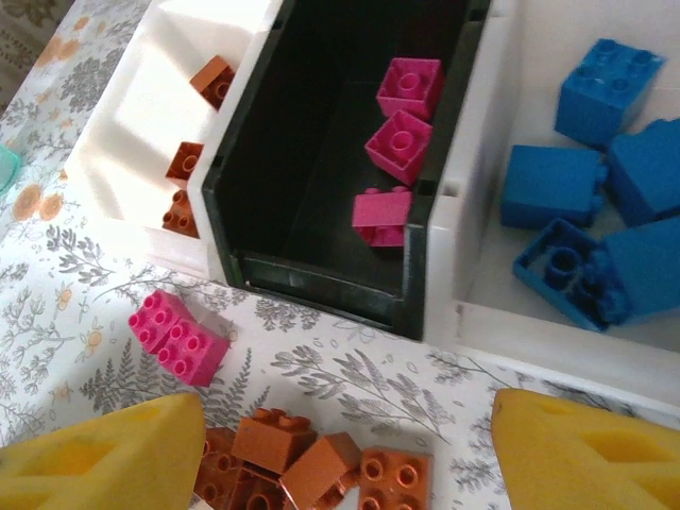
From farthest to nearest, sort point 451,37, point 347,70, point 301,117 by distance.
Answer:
point 347,70
point 301,117
point 451,37

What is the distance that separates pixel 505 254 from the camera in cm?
22.0

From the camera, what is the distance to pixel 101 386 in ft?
0.97

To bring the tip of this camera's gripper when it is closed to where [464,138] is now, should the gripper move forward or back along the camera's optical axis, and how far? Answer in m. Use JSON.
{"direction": "forward", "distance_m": 0.075}

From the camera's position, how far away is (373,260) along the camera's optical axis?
249 mm

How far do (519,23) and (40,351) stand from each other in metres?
0.40

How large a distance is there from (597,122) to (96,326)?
35.9 cm

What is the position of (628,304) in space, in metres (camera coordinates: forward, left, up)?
(0.151, -0.105, -0.018)

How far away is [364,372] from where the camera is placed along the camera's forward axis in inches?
9.12

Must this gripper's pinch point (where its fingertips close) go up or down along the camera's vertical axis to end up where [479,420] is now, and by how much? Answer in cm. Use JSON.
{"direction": "down", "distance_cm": 4.6}

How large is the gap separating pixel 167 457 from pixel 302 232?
0.20m

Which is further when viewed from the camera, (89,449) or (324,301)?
(324,301)

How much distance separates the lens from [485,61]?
6.99 inches

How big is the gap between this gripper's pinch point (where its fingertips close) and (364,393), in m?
0.14

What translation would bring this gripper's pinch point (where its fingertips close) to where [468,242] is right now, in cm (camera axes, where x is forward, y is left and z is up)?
(9.0, -5.4, 4.1)

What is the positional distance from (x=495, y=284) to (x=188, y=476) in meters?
0.18

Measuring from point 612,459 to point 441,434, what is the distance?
14.6 cm

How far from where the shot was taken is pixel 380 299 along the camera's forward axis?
197mm

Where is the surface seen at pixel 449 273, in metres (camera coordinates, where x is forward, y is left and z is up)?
(0.167, -0.043, -0.008)

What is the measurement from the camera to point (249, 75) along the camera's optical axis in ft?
0.76

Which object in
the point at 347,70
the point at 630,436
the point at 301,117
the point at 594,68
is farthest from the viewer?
the point at 347,70

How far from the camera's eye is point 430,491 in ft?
0.65

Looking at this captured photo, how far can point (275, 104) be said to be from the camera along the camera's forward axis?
0.24 meters

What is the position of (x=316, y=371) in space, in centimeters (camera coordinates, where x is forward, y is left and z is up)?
(24.2, 1.6, -6.8)

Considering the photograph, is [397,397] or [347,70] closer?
[397,397]

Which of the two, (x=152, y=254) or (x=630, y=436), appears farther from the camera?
(x=152, y=254)

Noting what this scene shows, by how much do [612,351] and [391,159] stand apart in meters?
0.15
